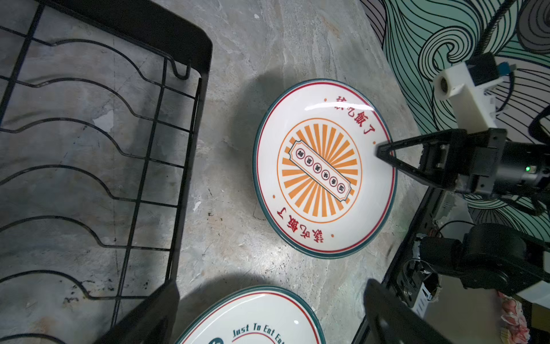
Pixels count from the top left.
Range to the point at (x=395, y=253)? (Unit: mm) 364 millimeters.
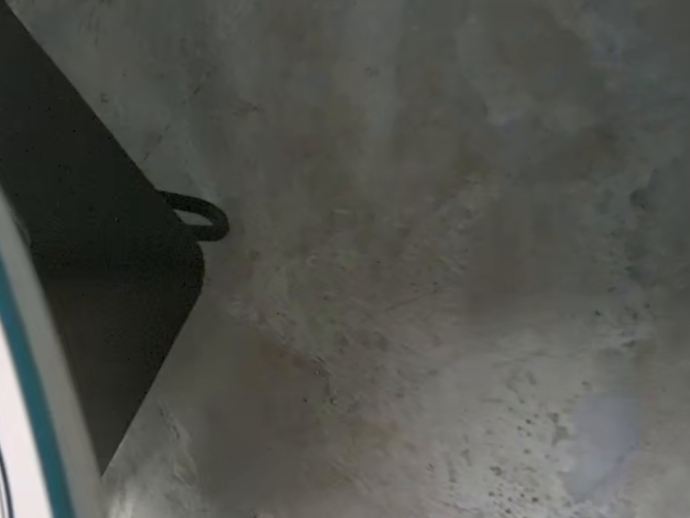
Range to the point at (x=268, y=449)? (Unit: mm) 196 millimeters.
